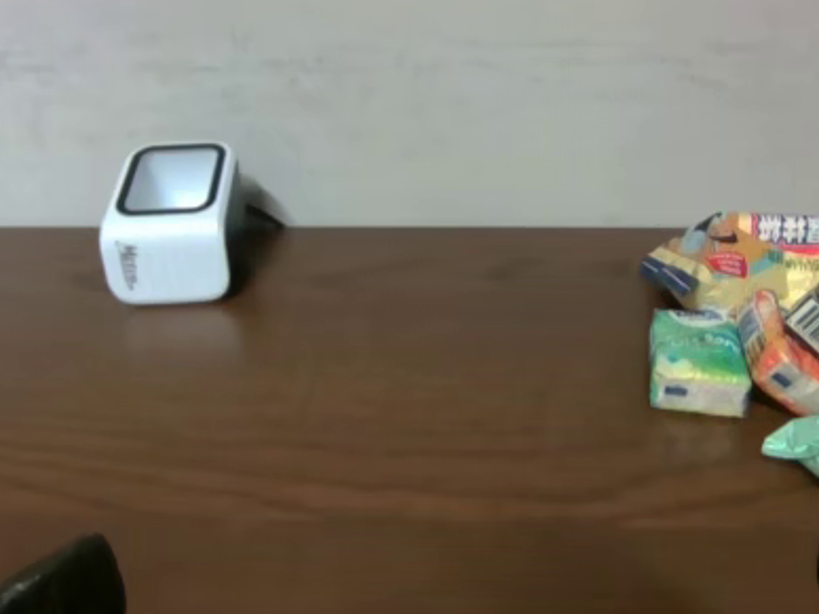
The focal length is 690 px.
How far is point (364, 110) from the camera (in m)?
0.563
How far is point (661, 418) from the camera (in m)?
0.387
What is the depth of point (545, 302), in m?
0.503
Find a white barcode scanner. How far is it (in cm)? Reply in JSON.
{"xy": [174, 214], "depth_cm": 47.9}
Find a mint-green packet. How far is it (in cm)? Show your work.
Pixel: (699, 368)
Edge pixels: (651, 363), (746, 363)
Apparent span = 746 − 651 = 95 px
Actual span ≈ 5.2 cm
Distance = focal length × actual span / apparent span = 690 × 5.2 / 95 = 37.8 cm
